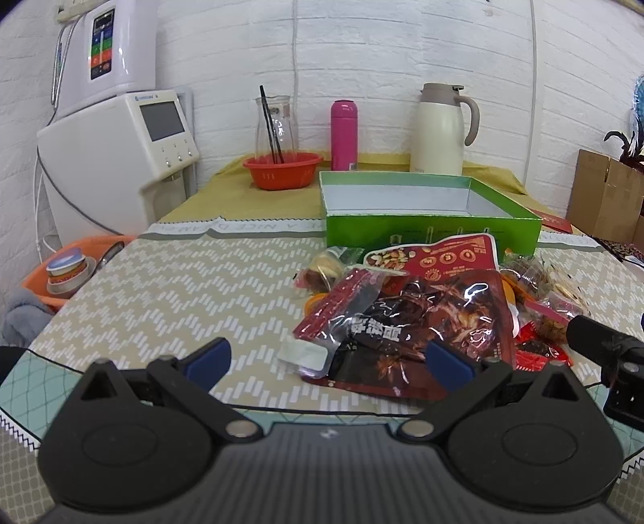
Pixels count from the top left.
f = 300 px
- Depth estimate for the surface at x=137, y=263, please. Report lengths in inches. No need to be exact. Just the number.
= 14
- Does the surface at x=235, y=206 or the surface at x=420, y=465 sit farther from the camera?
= surface at x=235, y=206
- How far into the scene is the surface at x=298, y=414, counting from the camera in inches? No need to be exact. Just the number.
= 7
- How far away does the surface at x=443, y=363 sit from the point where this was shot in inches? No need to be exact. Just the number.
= 4
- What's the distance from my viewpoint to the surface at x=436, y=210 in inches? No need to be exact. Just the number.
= 20
